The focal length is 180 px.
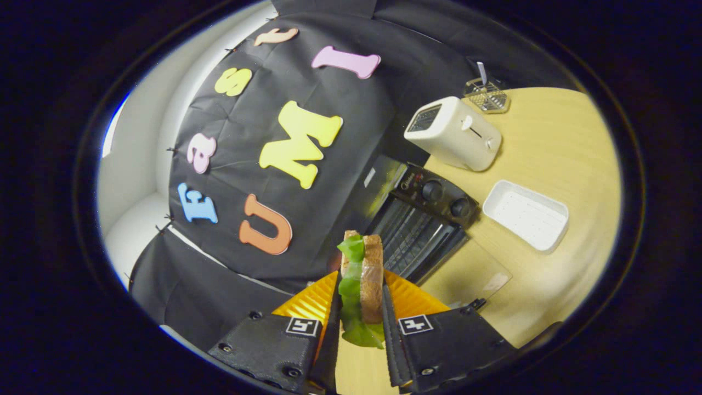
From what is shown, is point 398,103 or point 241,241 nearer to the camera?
point 398,103

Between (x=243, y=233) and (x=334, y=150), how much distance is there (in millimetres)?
716

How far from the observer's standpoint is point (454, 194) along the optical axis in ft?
0.858

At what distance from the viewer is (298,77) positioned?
55.3 cm

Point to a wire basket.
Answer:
[487, 96]

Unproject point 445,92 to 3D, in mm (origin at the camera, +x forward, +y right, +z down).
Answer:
(524, 392, -524)

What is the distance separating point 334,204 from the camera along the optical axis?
30.10 inches

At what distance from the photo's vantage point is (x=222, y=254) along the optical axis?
0.885m

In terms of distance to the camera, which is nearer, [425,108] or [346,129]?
[425,108]

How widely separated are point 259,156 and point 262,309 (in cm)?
87.3

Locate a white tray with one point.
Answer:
(526,214)

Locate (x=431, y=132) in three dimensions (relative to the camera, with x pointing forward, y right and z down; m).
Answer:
(0.305, 0.159, -0.159)

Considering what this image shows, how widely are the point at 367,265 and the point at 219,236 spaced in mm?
1137

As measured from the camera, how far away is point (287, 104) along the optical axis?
24.19 inches

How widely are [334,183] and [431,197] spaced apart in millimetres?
533

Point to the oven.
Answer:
[422,219]

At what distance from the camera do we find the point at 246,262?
0.899 metres

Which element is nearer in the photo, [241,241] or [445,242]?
[445,242]

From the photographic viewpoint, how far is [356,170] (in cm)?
70.4

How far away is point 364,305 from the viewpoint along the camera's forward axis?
0.096m
